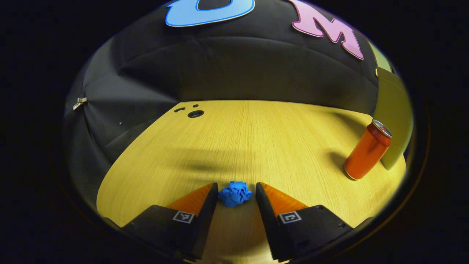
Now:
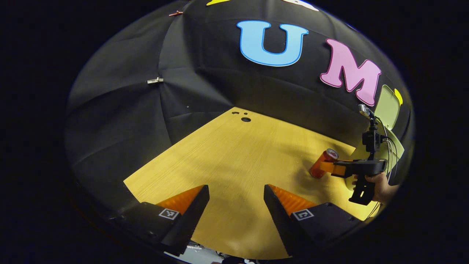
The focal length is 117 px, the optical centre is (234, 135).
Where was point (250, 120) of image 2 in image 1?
[202, 112]
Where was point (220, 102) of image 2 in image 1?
[156, 103]
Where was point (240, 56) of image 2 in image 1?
[166, 27]
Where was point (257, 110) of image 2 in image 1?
[212, 97]
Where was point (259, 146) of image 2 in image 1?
[236, 158]
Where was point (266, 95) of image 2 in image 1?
[217, 67]
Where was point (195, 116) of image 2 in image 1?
[134, 133]
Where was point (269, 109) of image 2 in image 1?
[230, 87]
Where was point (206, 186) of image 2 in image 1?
on the gripper
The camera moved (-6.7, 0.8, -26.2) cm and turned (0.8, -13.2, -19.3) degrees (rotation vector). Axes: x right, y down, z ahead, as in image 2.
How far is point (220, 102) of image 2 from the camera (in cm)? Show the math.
Same point in image 1: (156, 103)
Lens distortion: too large to triangulate
Depth by eye ≈ 71.6 cm
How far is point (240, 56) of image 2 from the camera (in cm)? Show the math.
Same point in image 1: (166, 27)
Lens distortion: too large to triangulate
Depth by eye ≈ 45.4 cm
